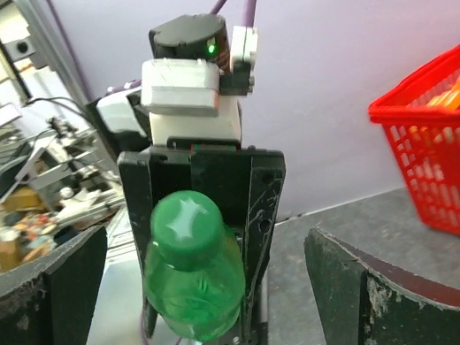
Operator: the move from the green bottle located at (195, 273) to the green cap located at (187, 220) in camera left/right, up/down, forward/back? (Unit: millimetres) Positive means right and up and forward. Format: JSON
Robot: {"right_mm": -3, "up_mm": 25, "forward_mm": -13}
Operator: Does the green cap located at (187, 220) measure less than 17 mm in width? Format: JSON
Robot: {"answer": false}
